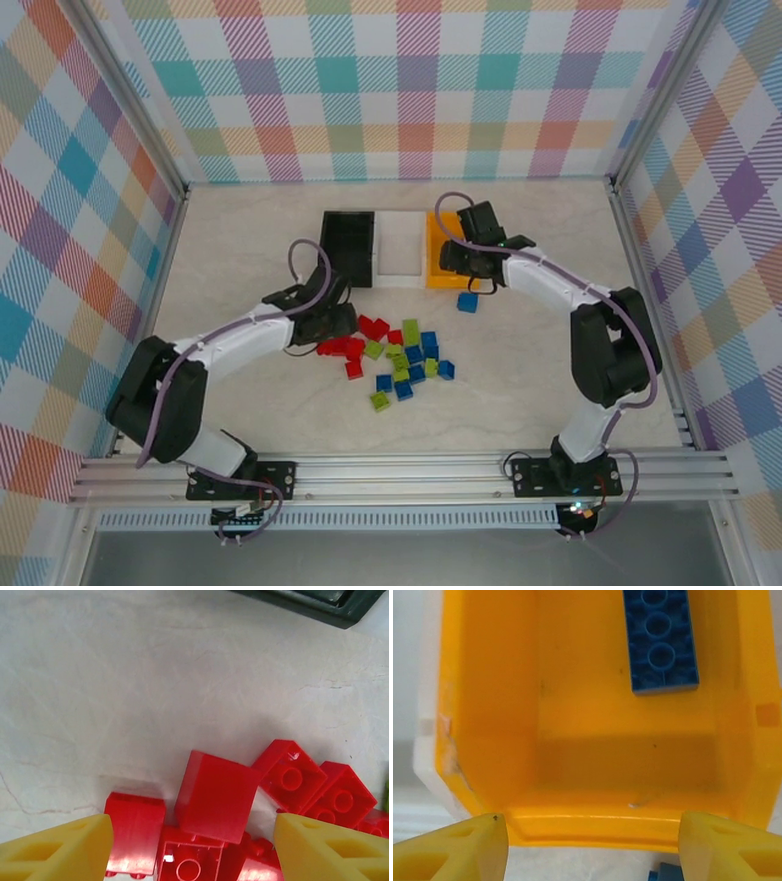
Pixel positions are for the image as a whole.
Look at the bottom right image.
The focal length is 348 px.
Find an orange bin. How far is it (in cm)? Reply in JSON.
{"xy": [477, 665], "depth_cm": 14.4}
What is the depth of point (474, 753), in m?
0.137
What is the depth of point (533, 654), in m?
0.200
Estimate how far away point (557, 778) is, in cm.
19.5
